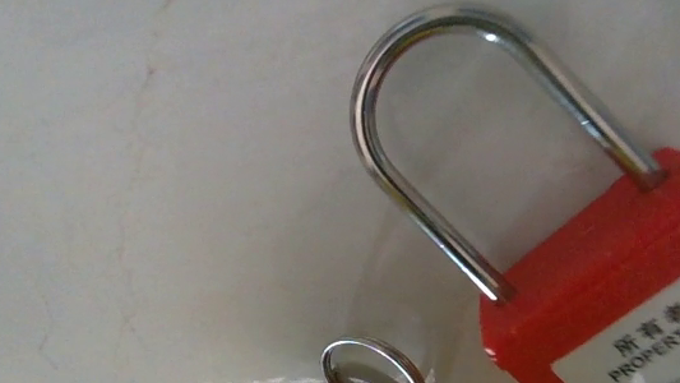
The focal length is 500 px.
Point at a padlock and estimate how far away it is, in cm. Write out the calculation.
Location: (624, 322)
Opposite edges: (503, 368), (650, 156)
Size in the image = √((650 − 503)² + (368 − 156)²) = 258 px
Actual size ≈ 3.6 cm
Depth = focal length × actual size / size in the image = 500 × 3.6 / 258 = 7.0 cm
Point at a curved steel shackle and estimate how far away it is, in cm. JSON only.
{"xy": [496, 28], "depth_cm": 6.9}
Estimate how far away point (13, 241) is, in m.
0.11
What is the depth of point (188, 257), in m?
0.10
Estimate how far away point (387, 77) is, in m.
0.08
